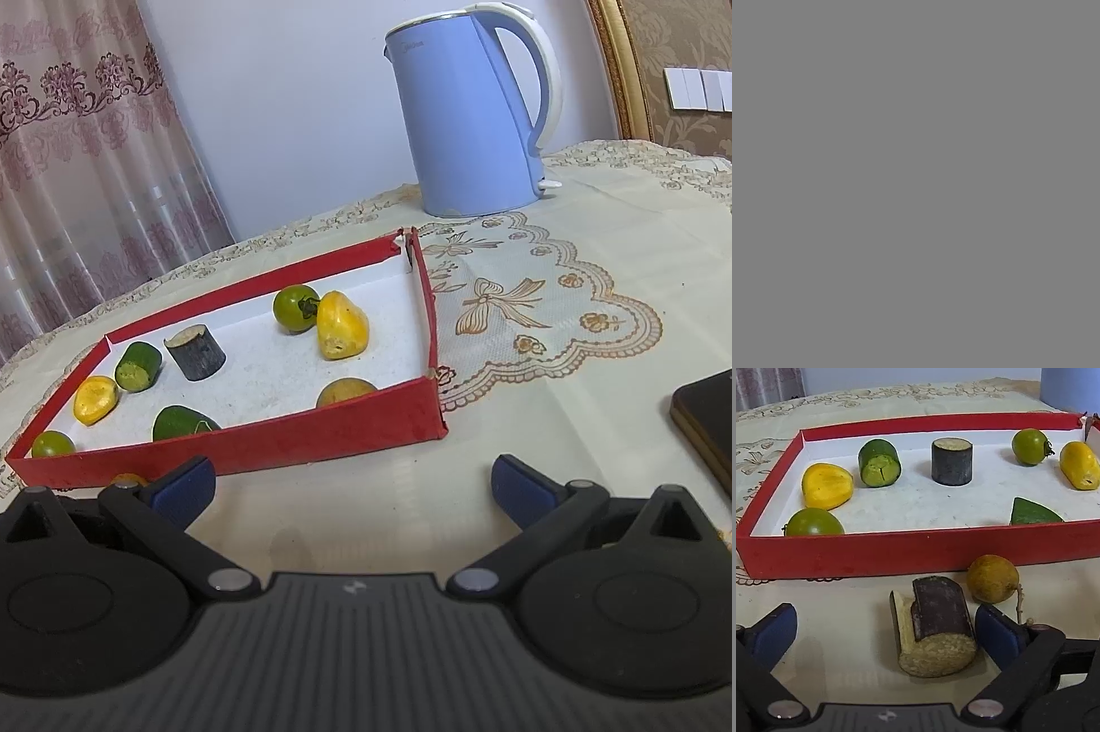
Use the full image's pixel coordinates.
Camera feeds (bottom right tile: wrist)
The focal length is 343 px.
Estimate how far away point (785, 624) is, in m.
0.12
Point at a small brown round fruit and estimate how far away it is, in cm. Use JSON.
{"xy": [993, 578], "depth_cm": 16.2}
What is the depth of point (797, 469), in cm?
31.4
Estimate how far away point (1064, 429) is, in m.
0.32
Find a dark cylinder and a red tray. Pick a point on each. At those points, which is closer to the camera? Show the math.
Dark cylinder: at (952, 462), depth ≈ 26.0 cm
Red tray: at (935, 550), depth ≈ 18.2 cm
Comparison: 18.2 < 26.0
Closer to the camera: red tray
